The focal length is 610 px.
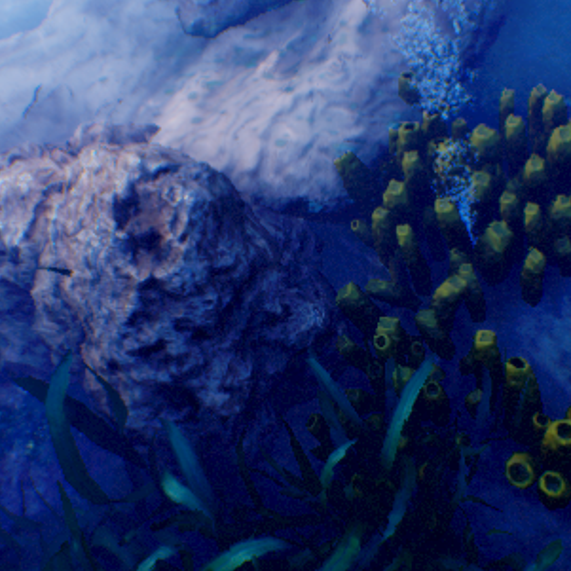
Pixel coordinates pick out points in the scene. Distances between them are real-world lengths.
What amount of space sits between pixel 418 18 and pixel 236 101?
1503 mm

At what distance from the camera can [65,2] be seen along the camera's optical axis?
681 centimetres

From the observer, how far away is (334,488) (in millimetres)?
3170

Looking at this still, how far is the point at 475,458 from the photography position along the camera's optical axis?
9.88 ft

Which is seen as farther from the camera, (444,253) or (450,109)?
(450,109)

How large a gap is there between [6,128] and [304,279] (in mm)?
3606

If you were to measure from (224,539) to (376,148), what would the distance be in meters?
2.75

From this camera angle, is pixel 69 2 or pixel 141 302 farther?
pixel 69 2

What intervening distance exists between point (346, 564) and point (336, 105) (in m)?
3.14

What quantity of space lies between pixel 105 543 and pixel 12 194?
2.34 meters

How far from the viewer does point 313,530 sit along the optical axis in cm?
339

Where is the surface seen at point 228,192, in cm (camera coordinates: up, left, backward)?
(50, 30, -337)

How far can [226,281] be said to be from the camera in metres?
3.25

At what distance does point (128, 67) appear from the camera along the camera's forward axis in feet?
19.9

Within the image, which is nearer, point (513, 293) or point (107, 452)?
point (513, 293)

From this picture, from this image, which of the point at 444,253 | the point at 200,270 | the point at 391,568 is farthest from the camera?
the point at 444,253

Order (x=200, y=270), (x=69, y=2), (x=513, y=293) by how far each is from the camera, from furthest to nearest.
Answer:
(x=69, y=2)
(x=513, y=293)
(x=200, y=270)

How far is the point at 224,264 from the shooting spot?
3.20 metres

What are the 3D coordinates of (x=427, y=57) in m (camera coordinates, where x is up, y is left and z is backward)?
(1.71, -1.09, -4.61)

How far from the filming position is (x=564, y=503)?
2713mm

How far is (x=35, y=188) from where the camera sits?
4112mm

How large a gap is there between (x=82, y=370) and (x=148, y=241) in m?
1.27

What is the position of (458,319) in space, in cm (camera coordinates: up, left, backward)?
(-23, -112, -384)
